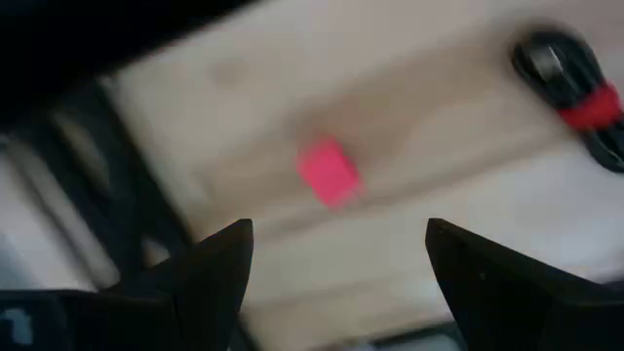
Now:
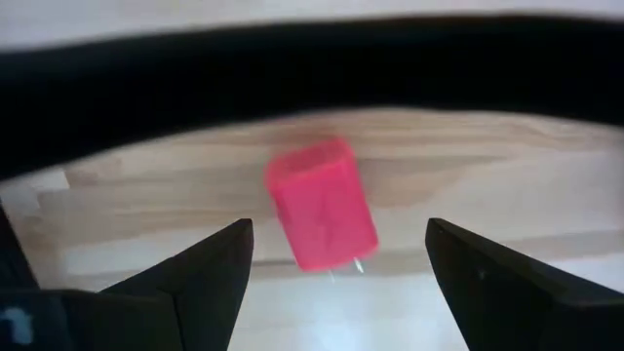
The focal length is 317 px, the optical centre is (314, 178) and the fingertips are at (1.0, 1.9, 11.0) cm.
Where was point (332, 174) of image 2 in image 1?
[330, 159]
